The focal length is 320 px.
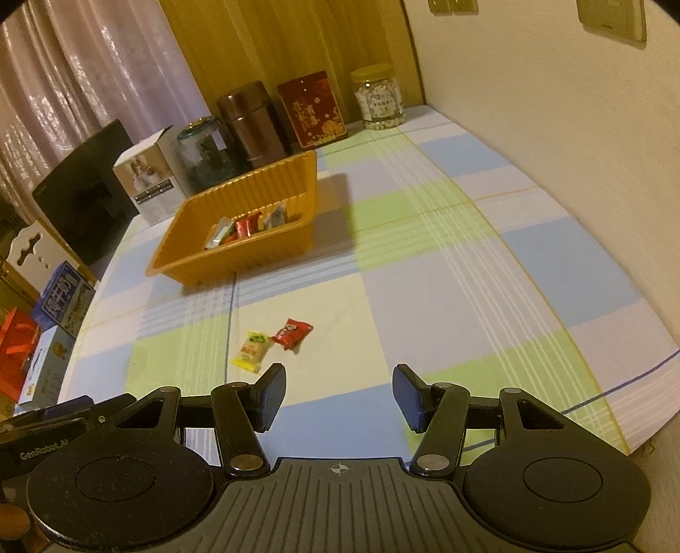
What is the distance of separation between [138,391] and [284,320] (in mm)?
229

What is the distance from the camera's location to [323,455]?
0.245 meters

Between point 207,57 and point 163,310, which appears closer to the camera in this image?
point 163,310

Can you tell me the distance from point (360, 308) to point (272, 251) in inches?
5.87

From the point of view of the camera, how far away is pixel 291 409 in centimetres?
28.3

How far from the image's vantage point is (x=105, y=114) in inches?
43.69

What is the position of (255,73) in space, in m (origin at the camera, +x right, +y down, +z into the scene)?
(-0.195, -0.501, 0.575)

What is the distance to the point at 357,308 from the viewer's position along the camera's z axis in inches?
13.42

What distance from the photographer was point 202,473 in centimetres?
5.0

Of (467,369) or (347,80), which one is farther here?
(347,80)

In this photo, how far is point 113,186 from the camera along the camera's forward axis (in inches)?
29.77

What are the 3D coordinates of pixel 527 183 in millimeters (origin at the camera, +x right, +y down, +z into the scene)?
(276, -166, 395)

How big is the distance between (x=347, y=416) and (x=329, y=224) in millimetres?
282

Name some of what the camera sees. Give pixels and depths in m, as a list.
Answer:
- red candy [292,333]: 0.325 m
- yellow candy [252,352]: 0.326 m
- orange tray [238,260]: 0.417 m

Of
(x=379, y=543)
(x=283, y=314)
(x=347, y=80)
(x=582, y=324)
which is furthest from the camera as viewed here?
(x=347, y=80)

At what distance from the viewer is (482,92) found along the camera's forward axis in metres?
0.430

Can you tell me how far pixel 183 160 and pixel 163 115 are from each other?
3.395ft

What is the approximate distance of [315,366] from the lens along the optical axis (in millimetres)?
308
